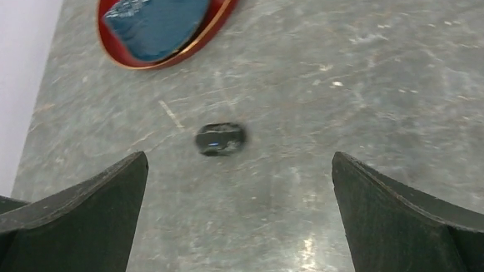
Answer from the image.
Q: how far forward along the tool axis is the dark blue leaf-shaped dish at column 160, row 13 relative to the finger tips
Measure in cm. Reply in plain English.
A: That'd be 35.4cm.
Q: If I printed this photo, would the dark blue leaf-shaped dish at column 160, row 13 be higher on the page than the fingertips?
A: Yes.
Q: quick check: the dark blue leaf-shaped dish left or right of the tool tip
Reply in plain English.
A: I'm going with left.
